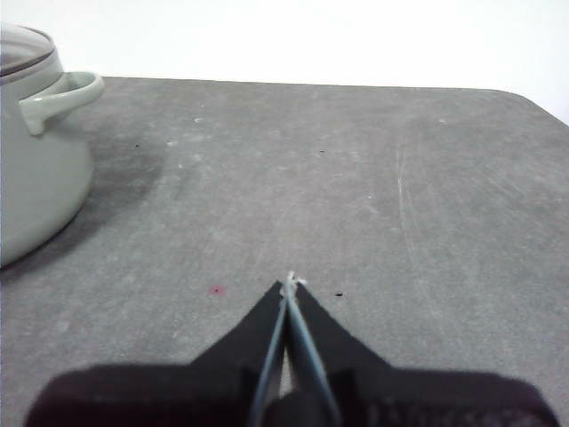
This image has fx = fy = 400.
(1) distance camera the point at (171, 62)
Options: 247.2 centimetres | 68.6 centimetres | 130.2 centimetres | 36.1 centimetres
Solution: 68.6 centimetres
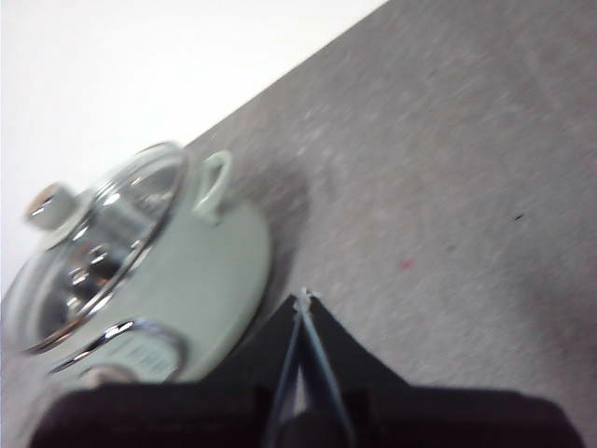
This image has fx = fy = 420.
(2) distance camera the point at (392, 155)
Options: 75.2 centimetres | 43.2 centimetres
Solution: 43.2 centimetres
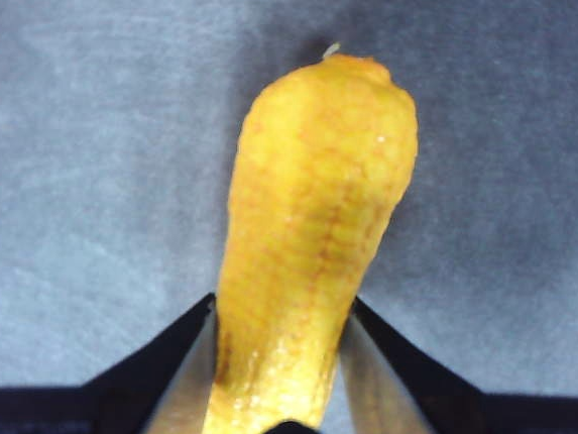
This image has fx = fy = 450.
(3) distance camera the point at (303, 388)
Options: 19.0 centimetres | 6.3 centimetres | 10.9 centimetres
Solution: 10.9 centimetres
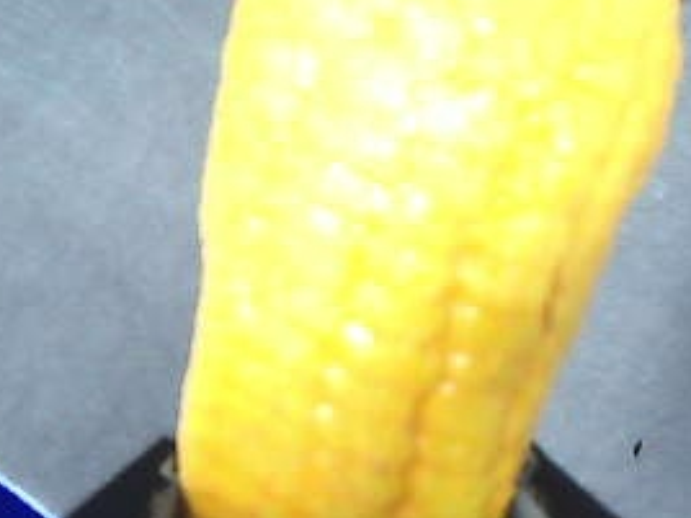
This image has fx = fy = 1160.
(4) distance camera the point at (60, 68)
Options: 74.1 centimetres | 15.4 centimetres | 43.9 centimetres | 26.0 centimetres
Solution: 43.9 centimetres
